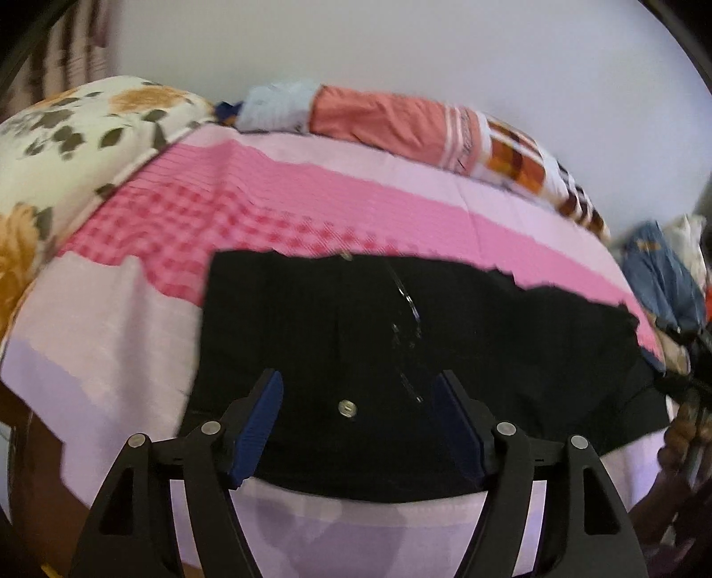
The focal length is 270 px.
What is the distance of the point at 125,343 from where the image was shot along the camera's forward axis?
0.15 meters

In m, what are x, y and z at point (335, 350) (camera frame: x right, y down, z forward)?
(-0.014, 0.032, 0.178)

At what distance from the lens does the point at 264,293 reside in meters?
0.18

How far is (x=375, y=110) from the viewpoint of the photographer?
432mm

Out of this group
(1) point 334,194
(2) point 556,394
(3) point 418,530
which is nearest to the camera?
(3) point 418,530

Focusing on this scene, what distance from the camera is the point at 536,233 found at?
0.43m

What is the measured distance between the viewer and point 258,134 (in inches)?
16.92

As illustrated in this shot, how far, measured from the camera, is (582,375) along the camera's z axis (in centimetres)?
19.9

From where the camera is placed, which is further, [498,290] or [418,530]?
[498,290]

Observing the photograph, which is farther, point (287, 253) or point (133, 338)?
point (287, 253)

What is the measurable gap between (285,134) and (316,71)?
0.21m

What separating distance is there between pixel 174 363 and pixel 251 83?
0.66 m

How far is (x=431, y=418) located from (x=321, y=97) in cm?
56.6

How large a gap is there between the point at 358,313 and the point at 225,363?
0.10 m

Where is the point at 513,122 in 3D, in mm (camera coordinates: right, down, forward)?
(393, -449, 499)

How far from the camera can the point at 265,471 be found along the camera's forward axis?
134 mm

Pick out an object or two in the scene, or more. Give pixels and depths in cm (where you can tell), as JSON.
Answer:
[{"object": "small metal button", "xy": [347, 407], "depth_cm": 16.7}, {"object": "flowered pillow", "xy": [76, 134]}]

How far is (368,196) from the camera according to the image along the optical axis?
360mm
